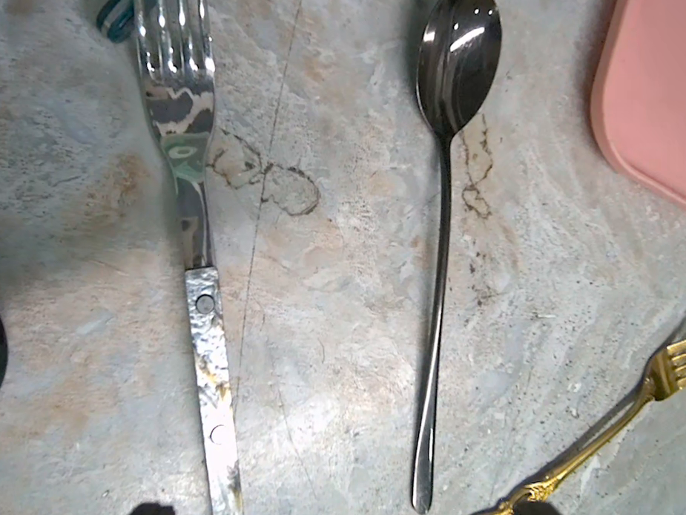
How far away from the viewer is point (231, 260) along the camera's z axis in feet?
0.617

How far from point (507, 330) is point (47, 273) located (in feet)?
0.630

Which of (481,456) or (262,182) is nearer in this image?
(262,182)

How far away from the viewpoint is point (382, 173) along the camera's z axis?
206 mm

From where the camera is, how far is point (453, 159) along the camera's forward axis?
0.711ft

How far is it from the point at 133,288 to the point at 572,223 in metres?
0.200

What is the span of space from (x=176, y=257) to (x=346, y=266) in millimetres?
66

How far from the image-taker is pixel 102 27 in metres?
0.159

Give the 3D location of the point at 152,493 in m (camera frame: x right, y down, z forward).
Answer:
(-0.070, 0.081, 0.187)

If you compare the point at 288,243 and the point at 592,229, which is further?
the point at 592,229

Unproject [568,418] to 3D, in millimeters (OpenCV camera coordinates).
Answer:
(115, 77, 256)

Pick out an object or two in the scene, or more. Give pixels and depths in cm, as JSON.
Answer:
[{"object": "fork", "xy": [210, 393], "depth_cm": 18.3}]

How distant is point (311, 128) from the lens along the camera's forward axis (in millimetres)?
193

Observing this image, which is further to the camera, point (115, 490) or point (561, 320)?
point (561, 320)

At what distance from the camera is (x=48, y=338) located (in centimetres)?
17.0

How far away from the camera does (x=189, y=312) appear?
0.176 meters

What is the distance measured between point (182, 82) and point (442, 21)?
0.099 metres

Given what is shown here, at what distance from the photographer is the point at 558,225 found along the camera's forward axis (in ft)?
0.791
